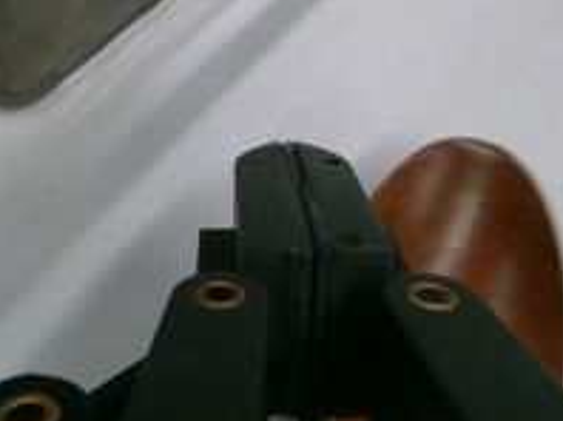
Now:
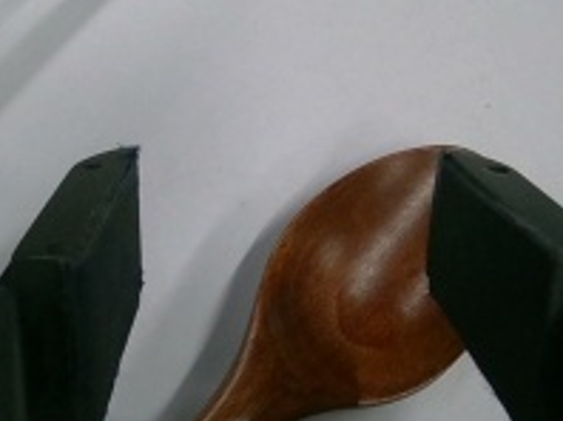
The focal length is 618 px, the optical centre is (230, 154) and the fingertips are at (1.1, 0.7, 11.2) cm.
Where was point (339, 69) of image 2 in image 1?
[508, 150]
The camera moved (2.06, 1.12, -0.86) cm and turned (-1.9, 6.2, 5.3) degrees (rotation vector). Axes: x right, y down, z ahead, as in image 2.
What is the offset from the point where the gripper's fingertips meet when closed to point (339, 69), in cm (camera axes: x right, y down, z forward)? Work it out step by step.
Match in image 1: (508, 150)
Lens distortion: small
With the camera's turn undone = (508, 150) rotated by (1.9, -6.2, -5.3) degrees = (429, 108)
Disparity in x = 429 - 339 = 90 px
Pixels from centre = 429 - 230 = 199 px
Depth = (focal length * move right - pixels from centre * move ahead) / disparity = (618 * 2.06 - 199 * (-0.86)) / 90 = (1273.08 - (-171.14)) / 90 = 1444.22 / 90 = 16.0 cm
Right of the camera = (x - centre x) * depth / focal length = (339 - 230) * 16.0 / 618 = 2.8 cm
Down from the camera = (y - centre y) * depth / focal length = (69 - 154) * 16.0 / 618 = -2.2 cm
From the fingertips = (right, down, depth) - fingertips = (2.8, -2.2, 16.0) - (1.1, 0.7, 11.2) = (1.7, -2.9, 4.8) cm
Would the fingertips close on that exact spot? no
